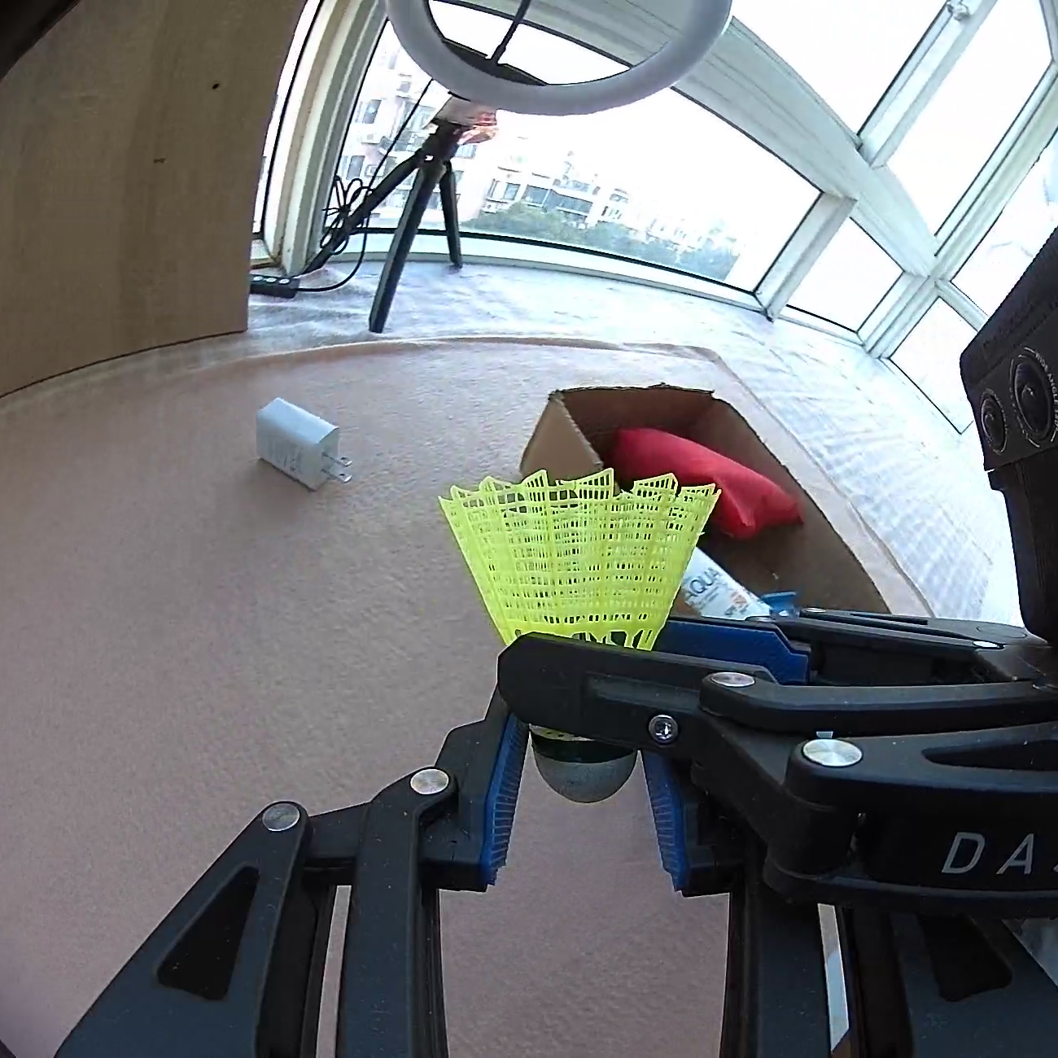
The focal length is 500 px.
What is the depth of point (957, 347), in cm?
116.6
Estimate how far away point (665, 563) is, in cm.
10.3
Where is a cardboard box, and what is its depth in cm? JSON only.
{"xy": [831, 560], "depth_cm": 33.4}
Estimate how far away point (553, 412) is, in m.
0.279
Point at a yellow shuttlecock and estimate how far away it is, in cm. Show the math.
Pixel: (582, 556)
Opposite edges: (461, 551), (687, 562)
Apparent size = sqrt((687 - 461)^2 + (562 - 551)^2) = 226 px
Real size ≈ 4.6 cm
Depth = focal length * real size / apparent size = 500 * 4.6 / 226 = 10.2 cm
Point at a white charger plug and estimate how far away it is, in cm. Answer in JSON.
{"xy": [293, 439], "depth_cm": 22.3}
